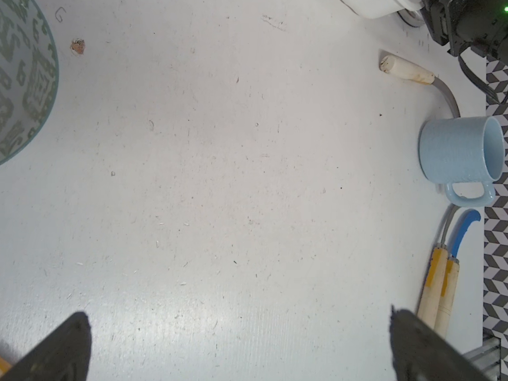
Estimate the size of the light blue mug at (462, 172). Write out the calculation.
Actual size ≈ 13.9 cm
Opposite edges: (459, 117), (464, 207)
Size in pixels = sqrt((464 - 459)^2 + (207 - 117)^2) = 90 px
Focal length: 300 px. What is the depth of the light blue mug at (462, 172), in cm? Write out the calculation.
Distance = focal length * actual size / size in pixels = 300 * 13.9 / 90 = 46.3 cm
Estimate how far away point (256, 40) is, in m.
0.325
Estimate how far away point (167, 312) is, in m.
0.259
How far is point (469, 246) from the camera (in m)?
0.584
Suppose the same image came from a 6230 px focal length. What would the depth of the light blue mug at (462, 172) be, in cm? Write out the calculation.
Distance = focal length * actual size / size in pixels = 6230 * 13.9 / 90 = 962.2 cm
